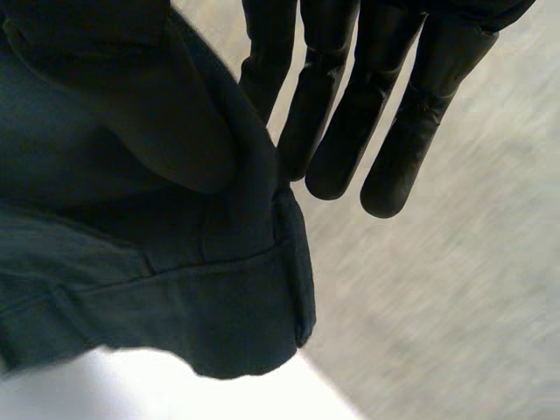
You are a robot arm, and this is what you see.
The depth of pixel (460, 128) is 24.3 in.
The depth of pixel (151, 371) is 17.3 in.
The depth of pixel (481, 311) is 23.7 in.
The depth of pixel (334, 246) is 27.5 in.
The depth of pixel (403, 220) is 25.6 in.
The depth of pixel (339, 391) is 27.1 in.
